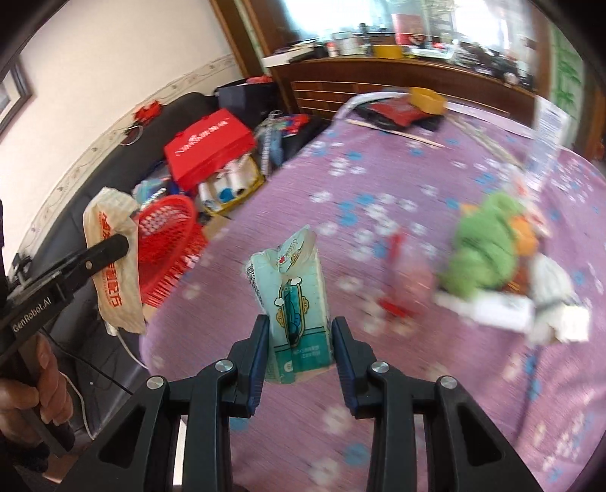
Determine the additional camera distance of the red gift bag at (x=212, y=148) over the white bottle at (x=492, y=307). In cm, please. Answer in a sentence.
=> The camera's distance to the red gift bag at (x=212, y=148) is greater than its distance to the white bottle at (x=492, y=307) by 64.9 cm.
From the viewpoint of this shot, is the purple flowered tablecloth at (x=379, y=182) under 60 cm away?
=> yes
Looking at this photo, what's the depth of pixel (x=205, y=187) (cm)? Answer in a sentence.
=> Relative to the camera, pixel (x=205, y=187) sits at a depth of 84.1 cm.
From the camera, how far is the green cloth at (x=489, y=246) (cm)? Answer in a sentence.
=> The depth of the green cloth at (x=489, y=246) is 14.9 cm.
I'd like the distance from the camera to the pale teal tissue packet at (x=294, y=299). In cm, please. Answer in a sentence.
=> The camera depth at the pale teal tissue packet at (x=294, y=299) is 12.4 cm.
In three-dimensional space, how far apart are the white bottle at (x=492, y=307) and the red gift bag at (x=212, y=148) (cm)? Answer in a sentence.
=> The distance of the white bottle at (x=492, y=307) from the red gift bag at (x=212, y=148) is about 95.0 cm.
Find the difference in distance from the camera, pixel (x=311, y=429) versus the paper bag at (x=118, y=291). In cm, please. Answer in a sentence.
=> The range offset of pixel (x=311, y=429) beyond the paper bag at (x=118, y=291) is 2.4 cm.
Tell me the distance from the viewpoint to pixel (x=285, y=363). In cm, please. Answer in a sentence.
=> The camera depth at pixel (x=285, y=363) is 10.7 cm.
